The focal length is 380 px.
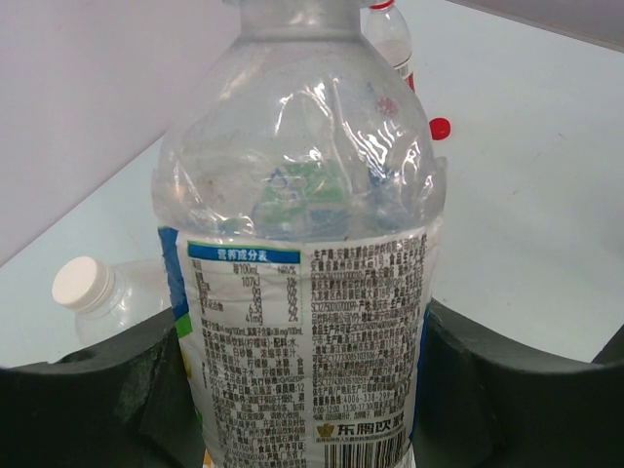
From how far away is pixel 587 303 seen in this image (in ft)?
1.264

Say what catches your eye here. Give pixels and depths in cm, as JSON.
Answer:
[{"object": "blue-edged label", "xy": [303, 244], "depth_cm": 7.2}, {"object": "loose red cap", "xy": [440, 128], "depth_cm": 53.2}]

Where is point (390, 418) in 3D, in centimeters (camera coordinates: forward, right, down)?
(8.9, 1.8, 4.3)

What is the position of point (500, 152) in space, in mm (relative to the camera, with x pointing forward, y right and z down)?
(496, 243, -111)

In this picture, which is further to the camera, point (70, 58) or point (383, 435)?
point (70, 58)

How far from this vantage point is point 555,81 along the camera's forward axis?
0.529m

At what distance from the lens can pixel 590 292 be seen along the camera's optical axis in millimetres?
390

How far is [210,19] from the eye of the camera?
2.095ft

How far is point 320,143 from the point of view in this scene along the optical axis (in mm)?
77

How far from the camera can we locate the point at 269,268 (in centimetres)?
7.4

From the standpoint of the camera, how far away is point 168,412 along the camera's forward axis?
0.271 ft

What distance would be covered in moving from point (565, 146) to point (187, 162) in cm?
53.4

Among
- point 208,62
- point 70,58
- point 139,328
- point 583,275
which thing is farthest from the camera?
point 208,62

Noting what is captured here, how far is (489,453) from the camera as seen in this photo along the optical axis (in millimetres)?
67

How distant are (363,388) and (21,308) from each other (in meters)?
0.690

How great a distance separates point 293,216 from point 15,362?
65.6 cm

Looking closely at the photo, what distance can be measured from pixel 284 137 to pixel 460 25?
69.7 cm

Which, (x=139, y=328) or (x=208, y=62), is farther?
(x=208, y=62)
